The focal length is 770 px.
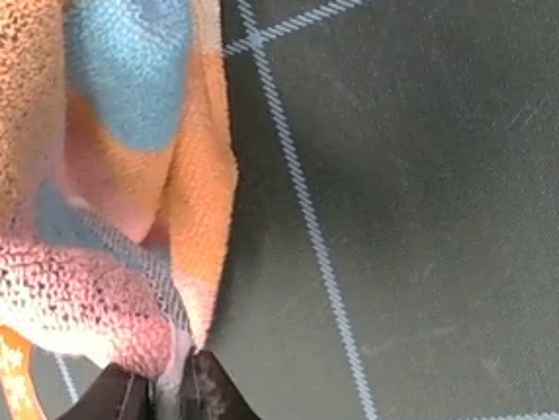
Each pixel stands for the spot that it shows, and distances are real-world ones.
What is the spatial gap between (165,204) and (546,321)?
9.3cm

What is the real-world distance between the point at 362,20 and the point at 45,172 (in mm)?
86

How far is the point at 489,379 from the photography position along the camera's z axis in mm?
194

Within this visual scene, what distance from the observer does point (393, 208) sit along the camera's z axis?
0.193m

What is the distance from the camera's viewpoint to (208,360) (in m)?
0.135

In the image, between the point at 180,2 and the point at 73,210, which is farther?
the point at 180,2

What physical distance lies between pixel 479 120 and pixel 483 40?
0.017 meters

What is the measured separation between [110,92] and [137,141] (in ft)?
0.040

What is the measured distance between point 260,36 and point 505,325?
0.092 meters

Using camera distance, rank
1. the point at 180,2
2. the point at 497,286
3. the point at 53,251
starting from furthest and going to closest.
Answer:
the point at 497,286 > the point at 180,2 > the point at 53,251

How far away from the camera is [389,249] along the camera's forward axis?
19.6cm

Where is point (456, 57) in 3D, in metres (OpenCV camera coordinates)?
(0.038, -0.033, 0.179)

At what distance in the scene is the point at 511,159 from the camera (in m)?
0.179

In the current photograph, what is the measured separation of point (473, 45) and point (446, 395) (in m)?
0.086

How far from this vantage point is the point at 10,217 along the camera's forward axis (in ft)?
0.418

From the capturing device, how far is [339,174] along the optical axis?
0.196 metres

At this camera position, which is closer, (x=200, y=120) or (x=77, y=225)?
(x=77, y=225)

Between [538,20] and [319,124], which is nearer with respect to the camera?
[538,20]

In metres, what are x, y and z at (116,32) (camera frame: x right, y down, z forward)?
(-0.032, -0.035, 0.151)

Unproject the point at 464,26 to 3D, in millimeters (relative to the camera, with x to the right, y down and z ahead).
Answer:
(39, -39, 176)

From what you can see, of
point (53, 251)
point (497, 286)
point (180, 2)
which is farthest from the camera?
point (497, 286)

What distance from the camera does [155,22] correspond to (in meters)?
0.156

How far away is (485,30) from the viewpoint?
175mm
